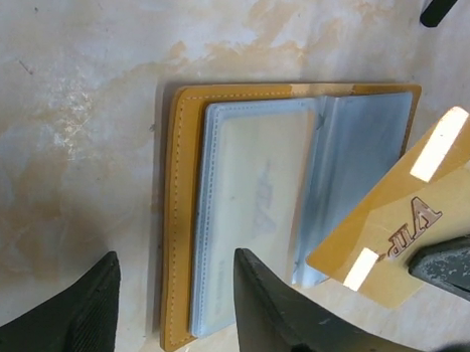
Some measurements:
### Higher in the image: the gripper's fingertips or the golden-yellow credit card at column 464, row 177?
the golden-yellow credit card at column 464, row 177

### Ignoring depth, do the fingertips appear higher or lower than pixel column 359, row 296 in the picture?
higher

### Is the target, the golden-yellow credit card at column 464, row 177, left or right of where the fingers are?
right

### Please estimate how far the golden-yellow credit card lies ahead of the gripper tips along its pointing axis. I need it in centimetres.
3.5

